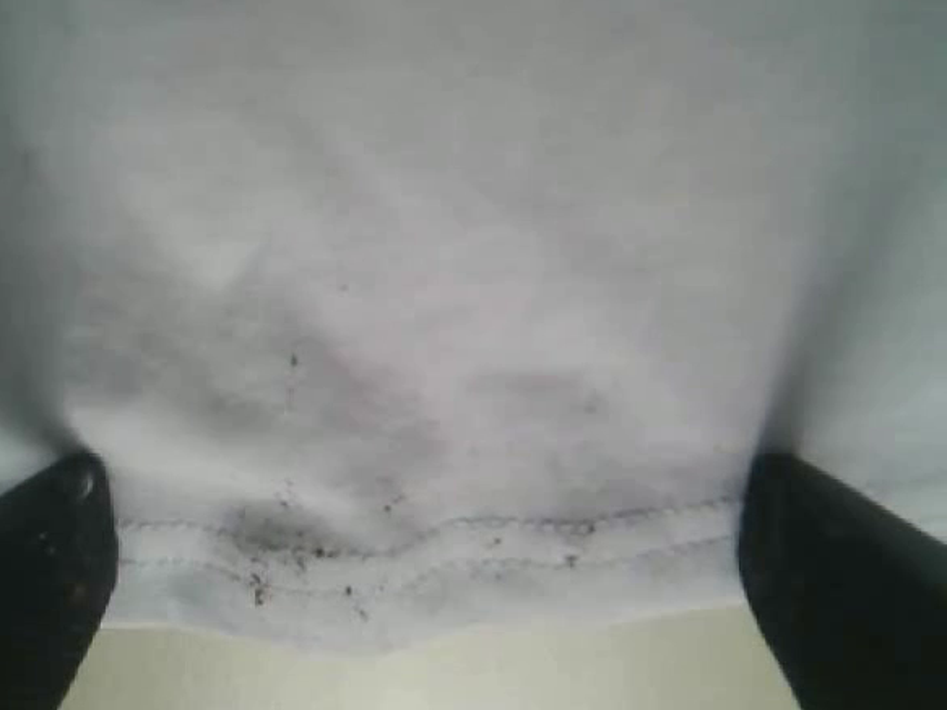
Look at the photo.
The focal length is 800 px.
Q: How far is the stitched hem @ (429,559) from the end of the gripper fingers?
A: 0.9cm
